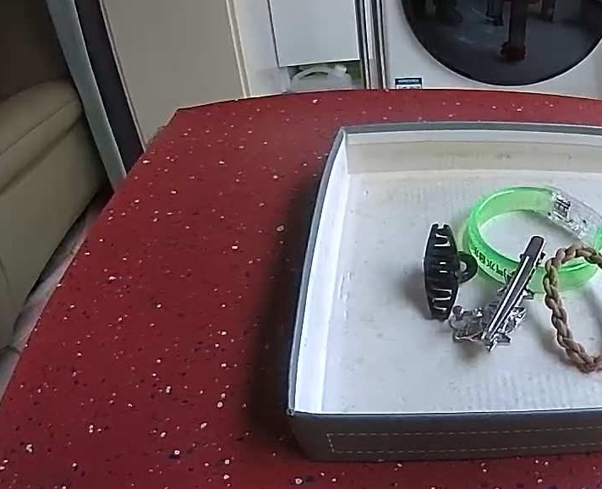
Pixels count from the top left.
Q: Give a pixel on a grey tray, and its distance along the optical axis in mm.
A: column 586, row 431, 154 mm
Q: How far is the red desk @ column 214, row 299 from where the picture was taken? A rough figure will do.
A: 279 mm
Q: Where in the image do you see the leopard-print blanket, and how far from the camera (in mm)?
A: I don't see a leopard-print blanket.
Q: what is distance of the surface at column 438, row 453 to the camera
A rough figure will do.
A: 176 mm
